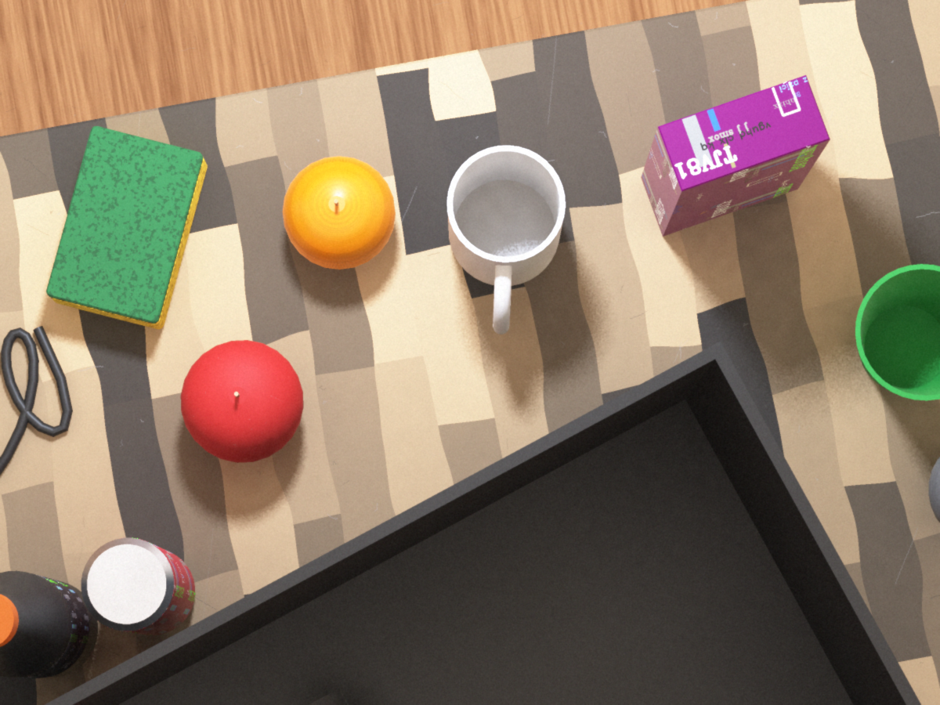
Q: Based on this photo, what's the distance between the sponge @ (127, 227) and the box @ (733, 155)? Use a full sentence.
A: Going straight from the sponge @ (127, 227) to the box @ (733, 155) covers 38 centimetres.
Q: How far is the box @ (733, 155) from me, looking through this camera? Use a full sentence.
A: Seen from the camera, the box @ (733, 155) lies at a depth of 162 centimetres.
Q: If you measured straight from point (572, 222) to the can @ (137, 587) with a ruler, what would you get? Use a full sentence.
A: The can @ (137, 587) lies at a distance from point (572, 222) of about 37 centimetres.
